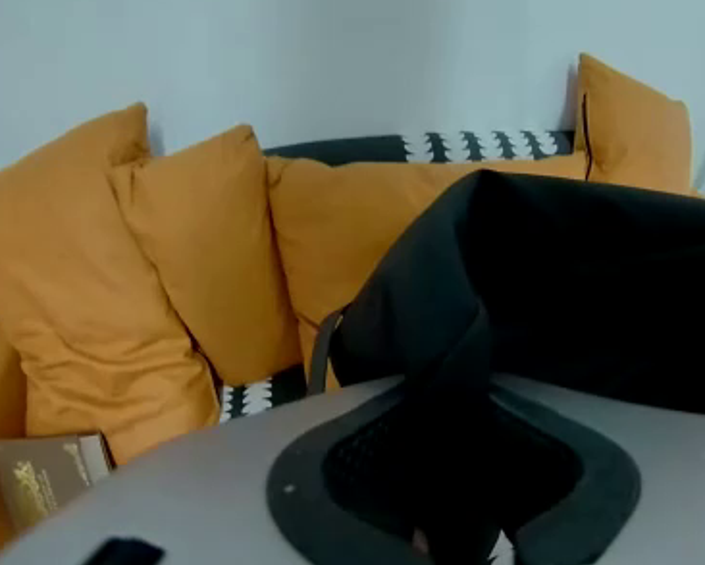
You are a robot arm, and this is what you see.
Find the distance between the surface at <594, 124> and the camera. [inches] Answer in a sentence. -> In camera coordinates, the surface at <594, 124> has a depth of 13.5 inches.
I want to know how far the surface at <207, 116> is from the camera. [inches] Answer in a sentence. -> In this image, the depth of the surface at <207, 116> is roughly 15.7 inches.
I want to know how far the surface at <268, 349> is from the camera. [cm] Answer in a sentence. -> The distance from the camera to the surface at <268, 349> is 44.3 centimeters.
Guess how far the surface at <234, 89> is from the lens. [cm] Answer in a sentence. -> The surface at <234, 89> appears at a camera distance of 37.5 centimeters.
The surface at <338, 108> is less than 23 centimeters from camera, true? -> nope
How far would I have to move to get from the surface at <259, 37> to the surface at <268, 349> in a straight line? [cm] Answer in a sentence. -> As the crow flies, the surface at <259, 37> to the surface at <268, 349> is 44.3 centimeters.
